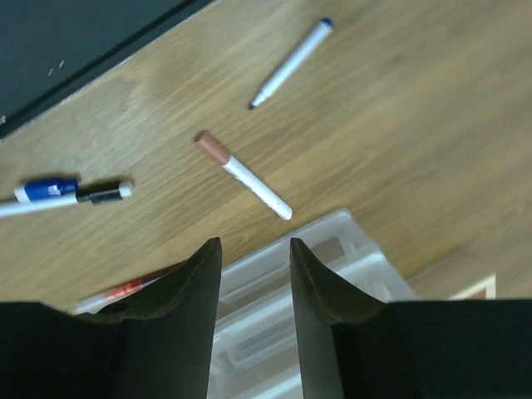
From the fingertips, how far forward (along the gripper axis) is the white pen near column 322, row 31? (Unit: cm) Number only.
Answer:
16.9
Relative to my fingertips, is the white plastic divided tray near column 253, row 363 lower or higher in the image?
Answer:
Lower.
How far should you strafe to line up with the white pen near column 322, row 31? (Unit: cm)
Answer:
4.7 to the right
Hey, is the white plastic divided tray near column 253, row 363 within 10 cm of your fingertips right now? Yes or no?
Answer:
No.
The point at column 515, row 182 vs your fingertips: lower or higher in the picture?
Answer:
Higher.
